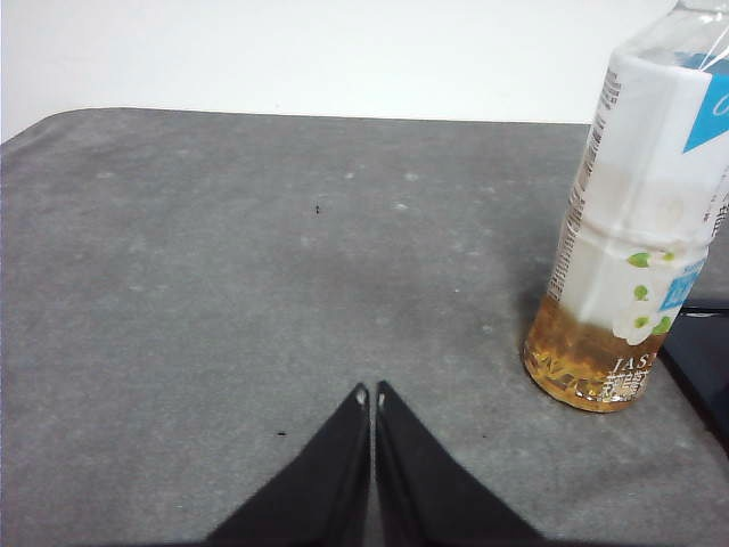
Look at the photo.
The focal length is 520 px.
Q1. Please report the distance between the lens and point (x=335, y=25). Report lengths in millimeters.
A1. About 609 millimeters from the camera.

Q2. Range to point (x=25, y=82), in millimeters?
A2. It's roughly 630 millimeters from the lens.

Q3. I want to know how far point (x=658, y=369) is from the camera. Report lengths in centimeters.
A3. Close to 30.4 centimeters.

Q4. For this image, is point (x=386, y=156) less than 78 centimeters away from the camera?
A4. yes

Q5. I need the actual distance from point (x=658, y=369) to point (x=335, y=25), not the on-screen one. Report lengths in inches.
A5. Roughly 20.0 inches in a straight line.

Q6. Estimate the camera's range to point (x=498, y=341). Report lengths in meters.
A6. It's 0.319 meters away.

